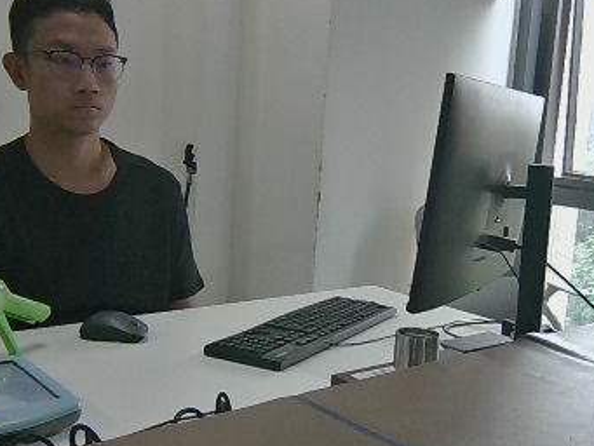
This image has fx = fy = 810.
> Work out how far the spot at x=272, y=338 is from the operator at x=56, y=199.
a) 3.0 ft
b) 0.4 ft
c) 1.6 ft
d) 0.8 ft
c
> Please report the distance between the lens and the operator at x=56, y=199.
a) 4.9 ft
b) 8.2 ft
a
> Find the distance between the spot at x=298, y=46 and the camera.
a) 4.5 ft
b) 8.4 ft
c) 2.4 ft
b
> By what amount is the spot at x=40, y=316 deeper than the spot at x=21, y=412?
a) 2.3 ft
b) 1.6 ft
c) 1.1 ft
c
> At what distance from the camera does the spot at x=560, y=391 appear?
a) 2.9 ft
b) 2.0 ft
a
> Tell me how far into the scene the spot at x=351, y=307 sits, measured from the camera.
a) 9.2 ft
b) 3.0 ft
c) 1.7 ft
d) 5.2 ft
d
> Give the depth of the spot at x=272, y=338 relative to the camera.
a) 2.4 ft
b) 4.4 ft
b
